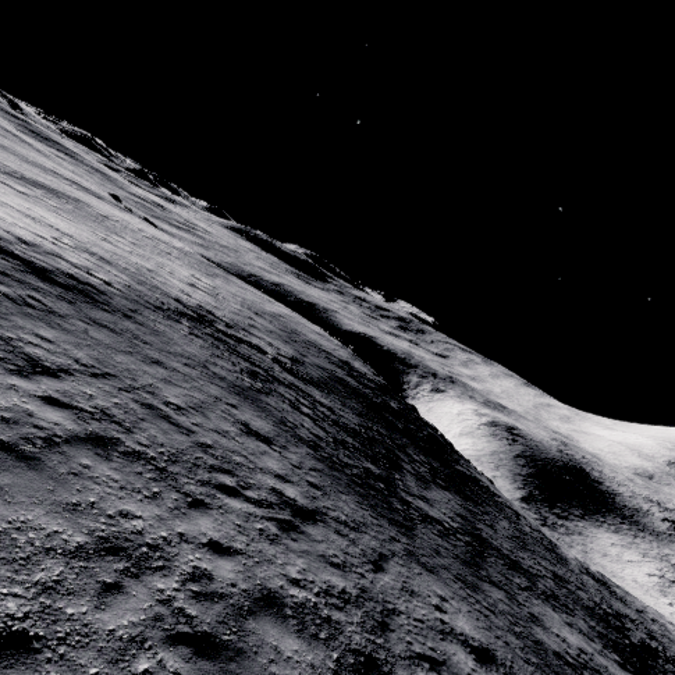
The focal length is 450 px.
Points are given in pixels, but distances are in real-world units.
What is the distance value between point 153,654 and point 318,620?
343cm

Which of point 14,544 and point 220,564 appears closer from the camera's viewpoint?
point 14,544

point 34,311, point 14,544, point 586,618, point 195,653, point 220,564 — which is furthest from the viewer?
point 586,618

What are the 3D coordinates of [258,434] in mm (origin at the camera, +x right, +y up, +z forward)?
(-2372, -2883, 13483)

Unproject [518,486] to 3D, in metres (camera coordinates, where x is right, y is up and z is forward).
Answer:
(30.55, -25.00, 76.74)

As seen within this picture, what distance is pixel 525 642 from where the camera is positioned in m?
14.2

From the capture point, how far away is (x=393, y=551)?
42.6 ft

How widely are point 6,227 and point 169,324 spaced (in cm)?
663

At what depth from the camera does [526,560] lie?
2285 cm

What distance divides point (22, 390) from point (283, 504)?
6012mm

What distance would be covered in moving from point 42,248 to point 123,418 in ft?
34.0

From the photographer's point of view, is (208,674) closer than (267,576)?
Yes

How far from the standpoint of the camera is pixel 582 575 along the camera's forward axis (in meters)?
28.8

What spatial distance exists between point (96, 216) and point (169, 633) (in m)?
31.4

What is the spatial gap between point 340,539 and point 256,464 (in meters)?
2.80

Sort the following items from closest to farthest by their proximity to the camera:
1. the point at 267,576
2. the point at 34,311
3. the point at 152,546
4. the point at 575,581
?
1. the point at 152,546
2. the point at 267,576
3. the point at 34,311
4. the point at 575,581

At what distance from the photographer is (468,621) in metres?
12.5

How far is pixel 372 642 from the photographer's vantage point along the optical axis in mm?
8709

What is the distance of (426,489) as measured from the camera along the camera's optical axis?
21109 millimetres

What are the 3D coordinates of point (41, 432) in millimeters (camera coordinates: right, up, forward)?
(-4952, -1566, 7544)

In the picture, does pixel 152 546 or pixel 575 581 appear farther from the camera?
pixel 575 581

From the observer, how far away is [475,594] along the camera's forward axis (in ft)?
47.7

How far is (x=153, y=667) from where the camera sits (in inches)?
213
